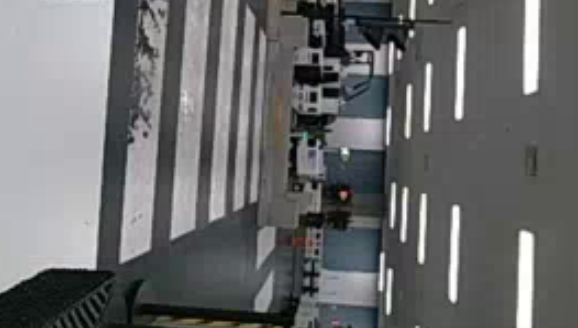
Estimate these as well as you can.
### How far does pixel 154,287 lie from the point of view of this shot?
117.8 in.

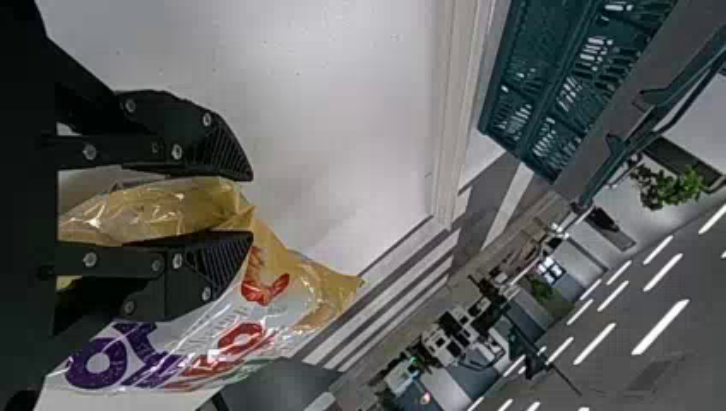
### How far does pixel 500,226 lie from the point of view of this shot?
236.0 in.

